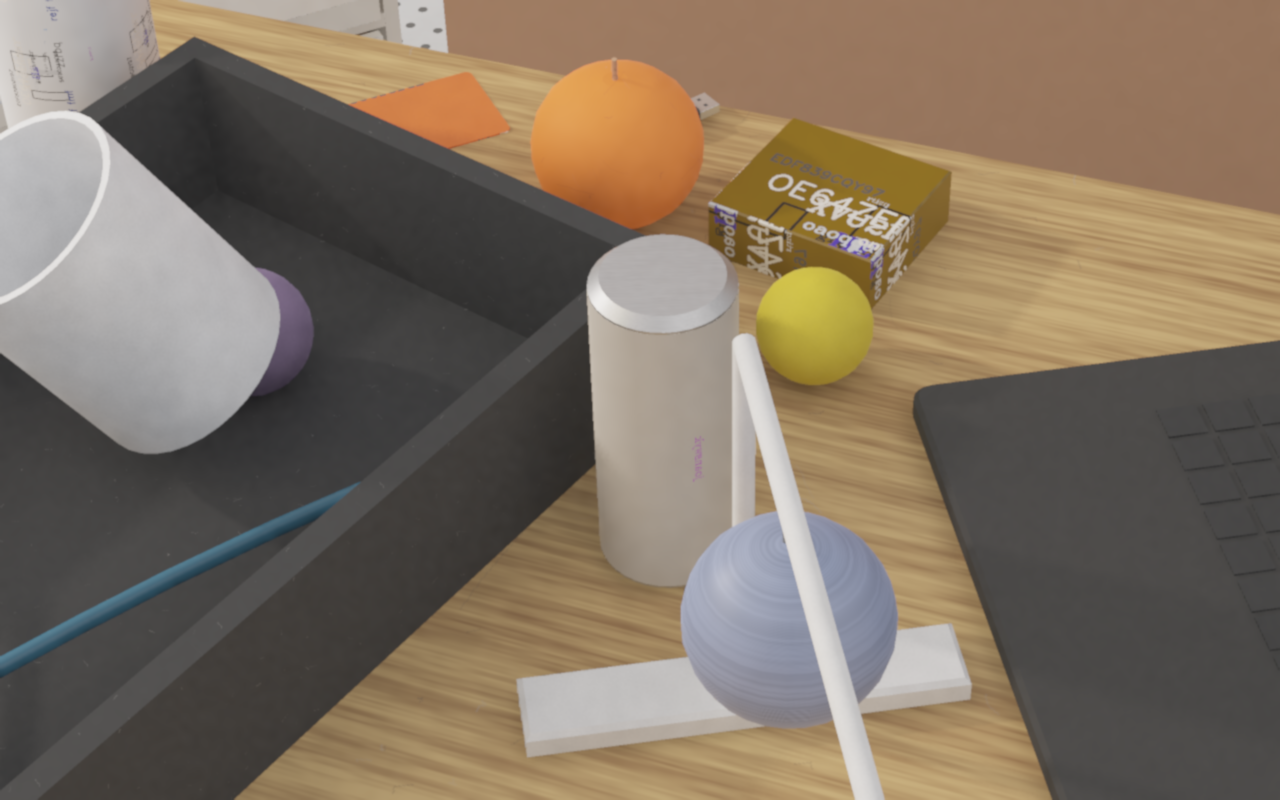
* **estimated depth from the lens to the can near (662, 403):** 34.1 inches.
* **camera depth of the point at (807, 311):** 38.8 inches.
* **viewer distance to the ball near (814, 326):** 38.7 inches.
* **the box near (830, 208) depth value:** 41.6 inches.
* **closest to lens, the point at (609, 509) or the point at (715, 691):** The point at (715, 691).
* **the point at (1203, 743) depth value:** 33.7 inches.
